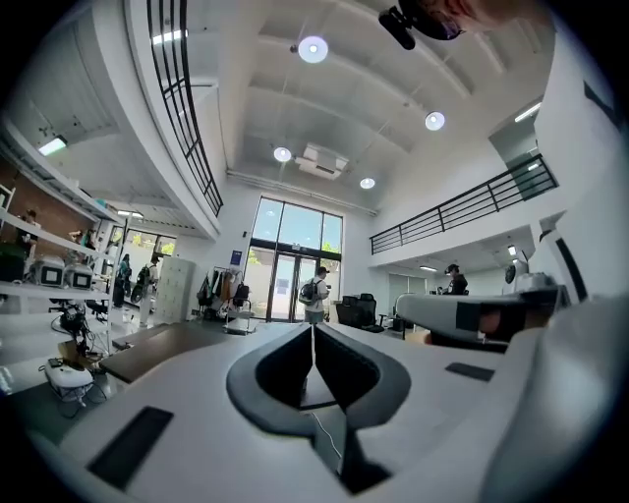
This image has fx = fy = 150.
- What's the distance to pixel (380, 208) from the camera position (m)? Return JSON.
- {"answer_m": 5.968}
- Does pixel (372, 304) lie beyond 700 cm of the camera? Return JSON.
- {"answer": false}
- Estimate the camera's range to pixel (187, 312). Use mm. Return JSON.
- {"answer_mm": 3434}
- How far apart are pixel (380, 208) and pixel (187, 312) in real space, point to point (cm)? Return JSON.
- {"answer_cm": 800.9}
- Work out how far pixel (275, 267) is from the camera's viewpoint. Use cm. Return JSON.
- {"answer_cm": 509.6}
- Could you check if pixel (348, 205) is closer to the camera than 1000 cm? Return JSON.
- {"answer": true}
